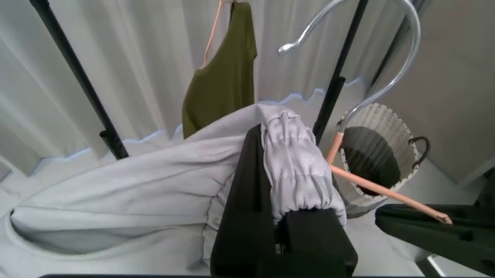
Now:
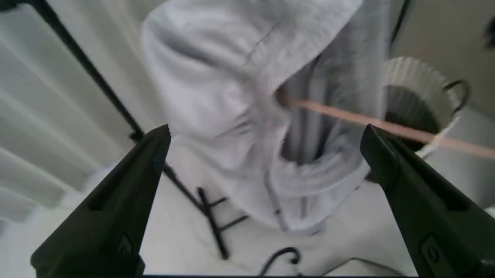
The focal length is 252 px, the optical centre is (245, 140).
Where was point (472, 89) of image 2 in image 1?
[431, 146]
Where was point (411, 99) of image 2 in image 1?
[379, 143]
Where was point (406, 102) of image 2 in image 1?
[374, 145]
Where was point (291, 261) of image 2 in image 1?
out of view
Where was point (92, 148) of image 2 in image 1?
[54, 133]
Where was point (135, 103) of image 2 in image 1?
[112, 95]
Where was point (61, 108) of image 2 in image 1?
[28, 85]
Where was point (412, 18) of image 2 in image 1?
[391, 69]
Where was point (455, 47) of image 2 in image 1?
[423, 103]
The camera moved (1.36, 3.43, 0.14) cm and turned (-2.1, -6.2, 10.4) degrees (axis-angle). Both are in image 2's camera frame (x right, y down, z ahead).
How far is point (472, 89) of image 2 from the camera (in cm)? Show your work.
Same point in image 1: (431, 146)
Lens distortion: small
Without the rotation = (431, 146) rotated by (2.1, 6.2, -10.4) degrees = (474, 97)
Disparity in y = 97 - 89 = 8 px, too small to triangulate
Estimated depth ≈ 139.6 cm
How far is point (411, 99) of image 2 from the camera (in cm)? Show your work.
Same point in image 1: (379, 143)
Lens distortion: small
Without the rotation = (379, 143) rotated by (2.1, 6.2, -10.4) degrees = (414, 105)
Disparity in y = 105 - 99 = 6 px, too small to triangulate
Estimated depth ≈ 120.7 cm
